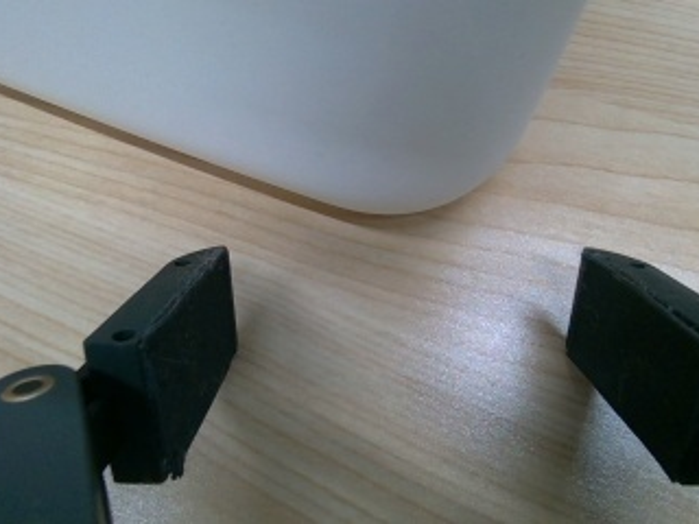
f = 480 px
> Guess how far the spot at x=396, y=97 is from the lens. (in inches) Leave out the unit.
3.0
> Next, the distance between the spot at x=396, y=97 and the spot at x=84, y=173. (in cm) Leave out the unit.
9.2
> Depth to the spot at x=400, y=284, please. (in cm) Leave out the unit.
11.0
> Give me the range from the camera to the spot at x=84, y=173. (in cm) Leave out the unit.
12.6
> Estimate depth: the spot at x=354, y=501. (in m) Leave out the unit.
0.090
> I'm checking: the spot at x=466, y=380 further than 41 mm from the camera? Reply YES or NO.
YES
